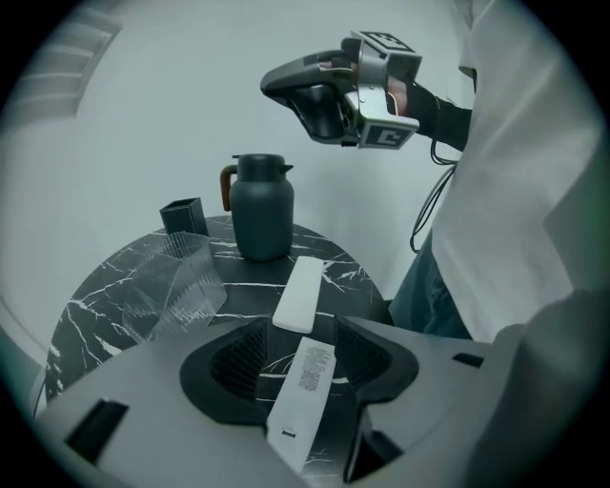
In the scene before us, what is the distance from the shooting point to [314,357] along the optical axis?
0.517 feet

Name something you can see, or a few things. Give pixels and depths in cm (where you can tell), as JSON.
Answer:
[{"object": "remote control", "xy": [303, 400]}, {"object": "dark jug", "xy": [260, 205], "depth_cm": 24.6}]

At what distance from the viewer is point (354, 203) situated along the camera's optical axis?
0.570 meters

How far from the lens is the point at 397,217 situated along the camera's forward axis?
604 millimetres

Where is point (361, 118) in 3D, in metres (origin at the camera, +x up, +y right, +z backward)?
(0.128, 0.058, -0.110)

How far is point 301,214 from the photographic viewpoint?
590mm

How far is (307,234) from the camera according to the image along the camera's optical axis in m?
0.446

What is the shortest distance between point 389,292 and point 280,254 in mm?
909

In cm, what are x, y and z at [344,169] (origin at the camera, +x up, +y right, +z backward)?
(29.6, 15.7, -50.3)

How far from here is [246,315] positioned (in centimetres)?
20.3

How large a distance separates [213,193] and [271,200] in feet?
1.397

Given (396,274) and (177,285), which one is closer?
(177,285)

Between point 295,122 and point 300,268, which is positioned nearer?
point 300,268

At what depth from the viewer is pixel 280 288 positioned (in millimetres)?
259

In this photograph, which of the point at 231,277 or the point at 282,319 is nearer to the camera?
the point at 282,319

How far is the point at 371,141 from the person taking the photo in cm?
13.9

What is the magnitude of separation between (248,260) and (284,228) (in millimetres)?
114

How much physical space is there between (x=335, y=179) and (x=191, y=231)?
51.4cm
